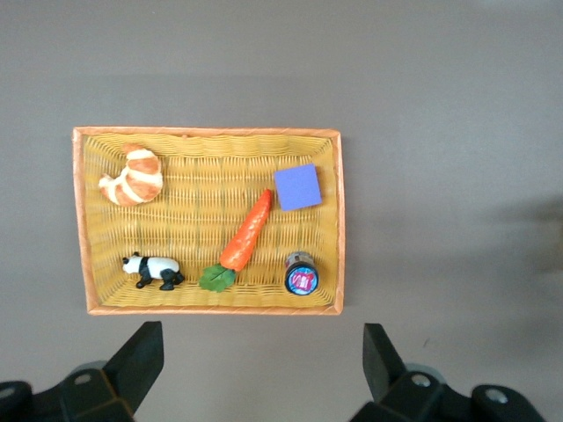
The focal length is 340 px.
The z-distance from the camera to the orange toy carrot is 53.8 centimeters.
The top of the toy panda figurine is 3.7 centimeters above the table.
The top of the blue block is 6.8 centimeters above the table.
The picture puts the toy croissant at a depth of 51.0 centimeters.
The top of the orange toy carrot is 5.1 centimeters above the table.
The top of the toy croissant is 5.3 centimeters above the table.
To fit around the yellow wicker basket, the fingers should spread 27.7 centimeters.
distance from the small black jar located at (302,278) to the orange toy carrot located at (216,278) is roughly 13.9 centimeters
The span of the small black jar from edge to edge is 4.5 centimeters.
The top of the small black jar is 9.1 centimeters above the table.
